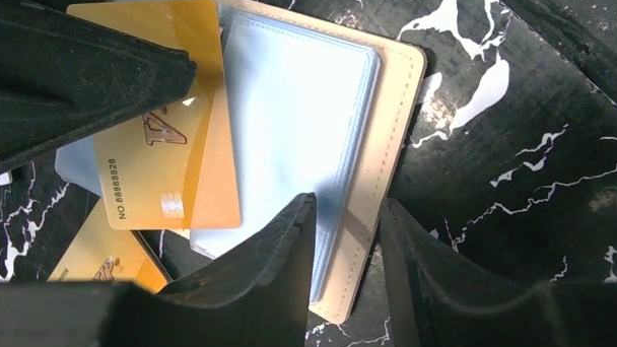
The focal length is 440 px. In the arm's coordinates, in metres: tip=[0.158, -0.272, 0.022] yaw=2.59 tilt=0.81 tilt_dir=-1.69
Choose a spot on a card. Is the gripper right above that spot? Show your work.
Card: at (165, 152)
Spot straight below the gripper: (352, 202)
Gap right in the picture ≈ -0.069 m
Gap up in the picture ≈ 0.015 m
Picture right, in the arm's axes = (cos(yaw), sin(yaw)) = (cos(2.59), sin(2.59)) = (-0.852, 0.524)
Picture up, in the arm's axes = (-sin(yaw), cos(yaw)) = (-0.524, -0.852)
Move = gap right × picture right + gap up × picture up = -0.069 × (-0.852, 0.524) + 0.015 × (-0.524, -0.852) = (0.051, -0.049) m
Target = tip + move = (0.158, -0.272) + (0.051, -0.049) = (0.209, -0.321) m
Distance to move = √(0.051² + (-0.049)²) = 0.071 m
Lined up (within 0.02 m)? 0.071 ≥ 0.02, so no
